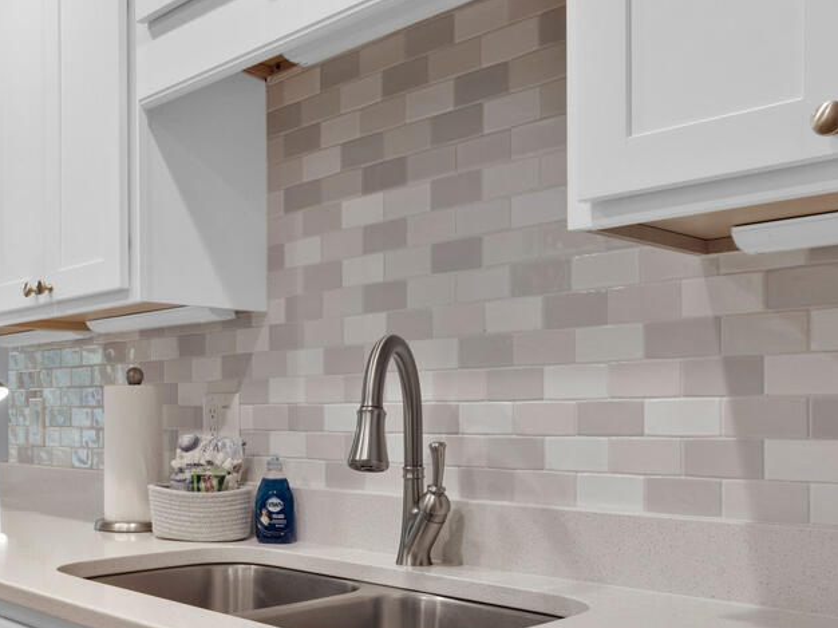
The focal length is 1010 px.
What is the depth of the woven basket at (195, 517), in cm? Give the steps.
Edges: (150, 513), (253, 513)
Physical span ≈ 20.0 cm
Apparent span = 253 - 150 = 103 px
Depth = focal length * physical span / apparent span = 1010 * 20.0 / 103 = 196.1 cm
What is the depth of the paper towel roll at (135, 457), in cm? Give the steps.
Edges: (135, 383), (129, 531)
Physical span ≈ 32.2 cm
Apparent span = sqrt((135 - 129)^2 + (531 - 383)^2) = 148 px
Depth = focal length * physical span / apparent span = 1010 * 32.2 / 148 = 219.7 cm
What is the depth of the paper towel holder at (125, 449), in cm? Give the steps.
Edges: (135, 366), (128, 532)
Physical span ≈ 35.6 cm
Apparent span = sqrt((135 - 128)^2 + (532 - 366)^2) = 166 px
Depth = focal length * physical span / apparent span = 1010 * 35.6 / 166 = 216.6 cm
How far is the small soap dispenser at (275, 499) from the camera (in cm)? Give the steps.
Edges: (275, 454), (275, 544)
Physical span ≈ 17.1 cm
Apparent span = 544 - 454 = 90 px
Depth = focal length * physical span / apparent span = 1010 * 17.1 / 90 = 191.9 cm
